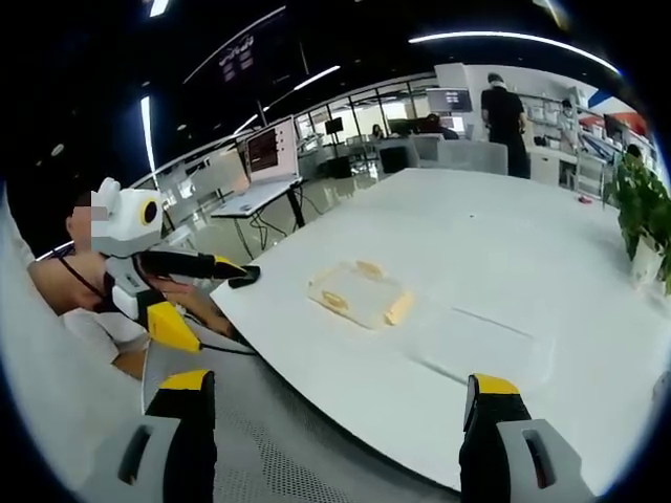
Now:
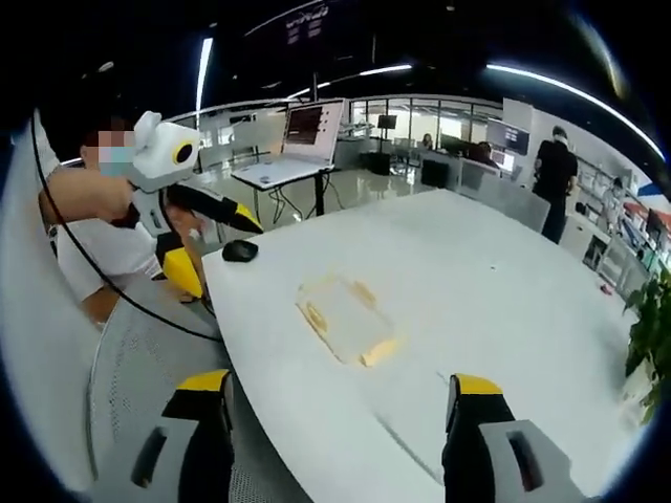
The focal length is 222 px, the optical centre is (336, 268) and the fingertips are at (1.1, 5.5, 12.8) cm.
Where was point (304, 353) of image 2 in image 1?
[331, 334]
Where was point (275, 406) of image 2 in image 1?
[322, 385]
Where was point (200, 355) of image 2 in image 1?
[242, 368]
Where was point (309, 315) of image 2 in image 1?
[327, 302]
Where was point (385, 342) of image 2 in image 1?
[399, 300]
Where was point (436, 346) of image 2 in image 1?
[445, 289]
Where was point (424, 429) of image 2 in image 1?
[457, 353]
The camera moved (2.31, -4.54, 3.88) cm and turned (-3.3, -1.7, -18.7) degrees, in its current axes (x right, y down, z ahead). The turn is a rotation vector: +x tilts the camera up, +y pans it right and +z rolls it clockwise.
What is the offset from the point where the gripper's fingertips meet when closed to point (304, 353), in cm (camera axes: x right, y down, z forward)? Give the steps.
In image 1: (331, 334)
Lens distortion: too large to triangulate
Depth by eye ≈ 30.1 cm
Right of the camera ≈ -4.6 cm
Down from the camera ≈ 12.4 cm
Offset = (right, down, depth) − fingertips = (-4.6, 12.4, 30.1) − (1.1, 5.5, 12.8) = (-5.7, 6.9, 17.3) cm
Is that point where the fingertips would close? no
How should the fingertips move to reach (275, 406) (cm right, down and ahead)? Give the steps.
In image 1: (322, 385)
Lens distortion: too large to triangulate
Depth by eye ≈ 23.2 cm
Right of the camera ≈ -7.7 cm
Down from the camera ≈ 17.4 cm
Offset = (right, down, depth) − fingertips = (-7.7, 17.4, 23.2) − (1.1, 5.5, 12.8) = (-8.8, 11.9, 10.4) cm
Is that point where the fingertips would close? no
